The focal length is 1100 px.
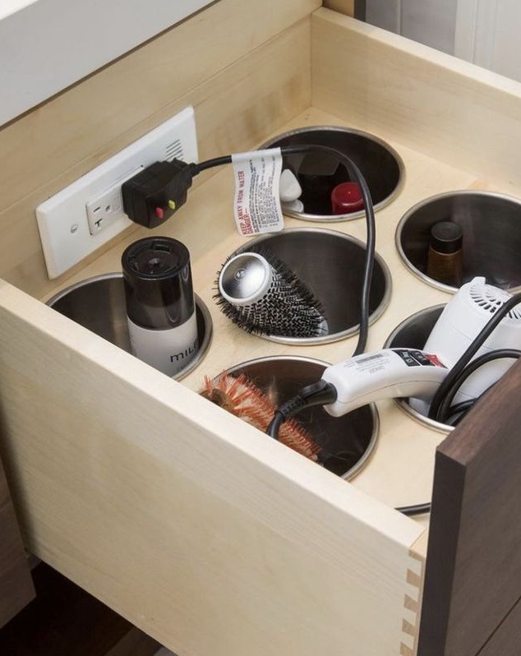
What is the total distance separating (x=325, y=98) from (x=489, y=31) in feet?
0.71

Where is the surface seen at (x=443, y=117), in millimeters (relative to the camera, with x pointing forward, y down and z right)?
(1087, -207, 181)

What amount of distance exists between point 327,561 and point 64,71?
399 millimetres

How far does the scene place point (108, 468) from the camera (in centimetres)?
84

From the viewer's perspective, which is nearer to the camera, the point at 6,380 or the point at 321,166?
the point at 6,380

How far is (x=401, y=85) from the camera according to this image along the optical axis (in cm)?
110

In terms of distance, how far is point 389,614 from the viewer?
0.70 meters

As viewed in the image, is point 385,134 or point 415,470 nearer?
point 415,470

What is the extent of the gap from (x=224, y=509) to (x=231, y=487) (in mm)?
29

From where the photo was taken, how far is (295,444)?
0.89m

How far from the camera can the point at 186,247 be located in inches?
39.1

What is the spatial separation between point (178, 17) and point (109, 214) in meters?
0.19

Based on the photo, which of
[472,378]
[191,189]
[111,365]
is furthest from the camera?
[191,189]

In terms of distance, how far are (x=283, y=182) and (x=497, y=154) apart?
0.21 meters

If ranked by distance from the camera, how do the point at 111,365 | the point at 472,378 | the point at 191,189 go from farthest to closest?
the point at 191,189 > the point at 472,378 > the point at 111,365

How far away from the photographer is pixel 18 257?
36.4 inches

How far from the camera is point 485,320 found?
0.89 m

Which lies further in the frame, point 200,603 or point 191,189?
point 191,189

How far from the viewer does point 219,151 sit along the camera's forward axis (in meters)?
1.10

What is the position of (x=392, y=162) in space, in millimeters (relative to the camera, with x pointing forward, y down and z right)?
(1128, -170, 135)

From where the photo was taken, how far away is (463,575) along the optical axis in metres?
0.68

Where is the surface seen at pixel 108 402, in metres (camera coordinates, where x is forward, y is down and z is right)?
(0.79, 0.05, -0.11)

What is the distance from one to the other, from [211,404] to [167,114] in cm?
37
